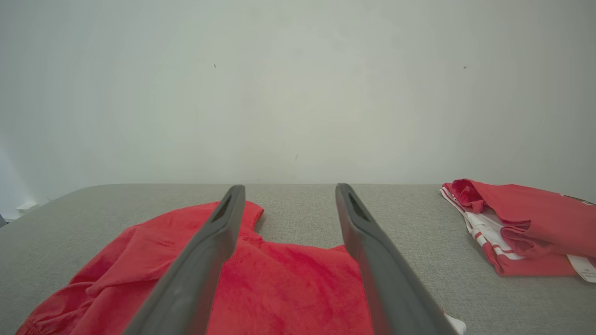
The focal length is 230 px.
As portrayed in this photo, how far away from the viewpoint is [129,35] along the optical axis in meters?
0.567

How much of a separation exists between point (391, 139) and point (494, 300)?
16.95 inches

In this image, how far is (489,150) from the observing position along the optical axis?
54.4 cm

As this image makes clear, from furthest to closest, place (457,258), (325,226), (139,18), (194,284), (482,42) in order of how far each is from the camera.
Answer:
(139,18)
(482,42)
(325,226)
(457,258)
(194,284)

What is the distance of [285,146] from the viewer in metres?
0.624

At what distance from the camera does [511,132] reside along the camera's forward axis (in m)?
0.520

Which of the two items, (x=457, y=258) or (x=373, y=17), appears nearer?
(x=457, y=258)

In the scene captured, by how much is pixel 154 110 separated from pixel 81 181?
457 mm

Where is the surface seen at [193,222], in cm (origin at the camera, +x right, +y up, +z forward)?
(-13.3, -4.8, 28.7)

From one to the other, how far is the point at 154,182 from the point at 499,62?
3.220 ft

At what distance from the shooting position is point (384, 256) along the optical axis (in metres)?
0.071

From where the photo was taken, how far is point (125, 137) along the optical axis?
2.277ft

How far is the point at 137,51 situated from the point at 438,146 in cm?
81.4

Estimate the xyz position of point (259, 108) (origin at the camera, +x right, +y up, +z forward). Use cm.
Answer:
(-10.1, 19.9, 59.3)

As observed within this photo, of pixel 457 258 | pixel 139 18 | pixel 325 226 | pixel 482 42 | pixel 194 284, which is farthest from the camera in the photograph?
pixel 139 18

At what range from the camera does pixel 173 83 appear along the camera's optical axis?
601mm

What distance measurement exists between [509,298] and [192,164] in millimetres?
740

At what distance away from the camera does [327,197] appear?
40.2 cm

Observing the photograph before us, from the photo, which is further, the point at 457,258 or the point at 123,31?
the point at 123,31

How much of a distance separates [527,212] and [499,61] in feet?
1.320

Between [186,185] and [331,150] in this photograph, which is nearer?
[186,185]

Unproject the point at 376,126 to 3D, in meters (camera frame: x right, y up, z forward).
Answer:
(0.196, 0.146, 0.564)

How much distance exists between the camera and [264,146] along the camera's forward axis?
2.079 ft
